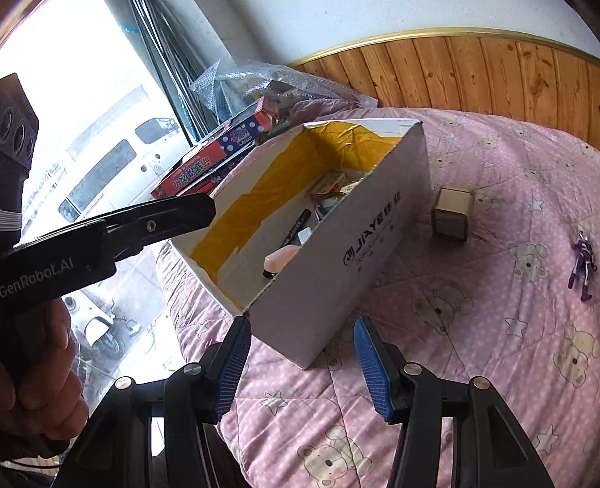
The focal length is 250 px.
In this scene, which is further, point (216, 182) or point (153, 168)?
point (153, 168)

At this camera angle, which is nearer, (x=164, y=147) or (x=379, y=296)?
(x=379, y=296)

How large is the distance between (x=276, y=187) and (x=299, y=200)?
0.179 ft

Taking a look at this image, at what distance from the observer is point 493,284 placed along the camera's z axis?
19.8 cm

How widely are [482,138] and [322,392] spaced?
52.3cm

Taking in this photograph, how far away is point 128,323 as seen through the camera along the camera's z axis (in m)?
2.185

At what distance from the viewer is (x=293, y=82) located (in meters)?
0.706

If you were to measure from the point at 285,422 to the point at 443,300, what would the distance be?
0.204 meters

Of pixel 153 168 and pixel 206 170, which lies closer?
pixel 206 170

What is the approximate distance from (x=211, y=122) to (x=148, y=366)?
1921mm

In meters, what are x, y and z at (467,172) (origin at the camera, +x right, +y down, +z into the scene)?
(0.274, -0.121, 0.322)

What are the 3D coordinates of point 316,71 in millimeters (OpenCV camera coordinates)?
(58, -627, 726)

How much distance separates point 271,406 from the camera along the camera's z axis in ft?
0.701

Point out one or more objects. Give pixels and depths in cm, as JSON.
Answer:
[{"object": "cube", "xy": [453, 217], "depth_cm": 23.7}]

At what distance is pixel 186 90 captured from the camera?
83.1cm

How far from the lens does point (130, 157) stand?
3452 mm

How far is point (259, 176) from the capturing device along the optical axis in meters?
0.386

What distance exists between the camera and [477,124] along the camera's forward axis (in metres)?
0.390
